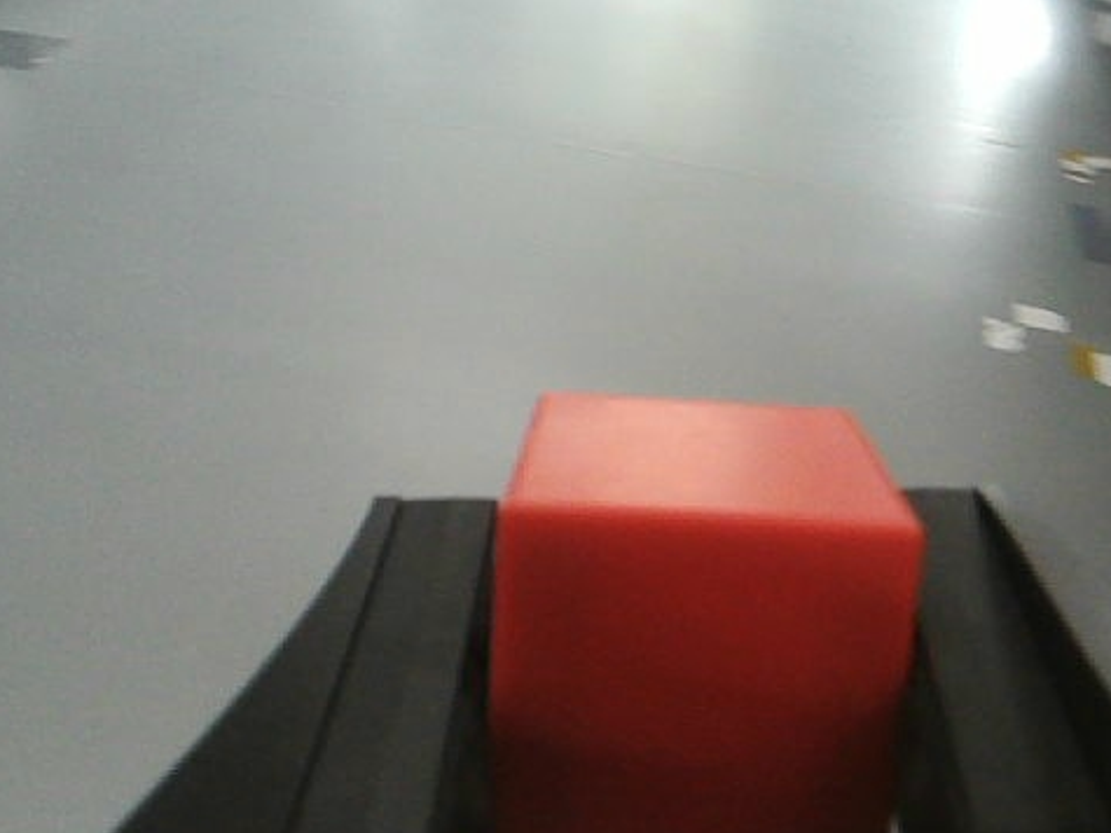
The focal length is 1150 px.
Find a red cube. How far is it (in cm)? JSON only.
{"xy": [712, 562], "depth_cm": 9.1}
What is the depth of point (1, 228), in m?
1.774
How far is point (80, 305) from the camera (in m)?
1.645
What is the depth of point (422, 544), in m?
0.105
